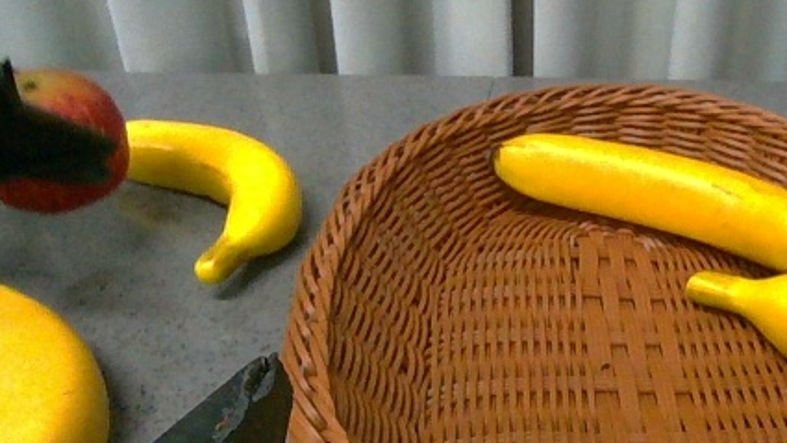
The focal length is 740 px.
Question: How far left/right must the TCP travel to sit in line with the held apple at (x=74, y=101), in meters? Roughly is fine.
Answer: 0.22 meters to the left.

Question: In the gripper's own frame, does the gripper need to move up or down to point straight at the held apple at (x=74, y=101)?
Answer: Down.

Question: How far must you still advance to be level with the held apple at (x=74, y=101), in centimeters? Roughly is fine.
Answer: 26 centimeters.

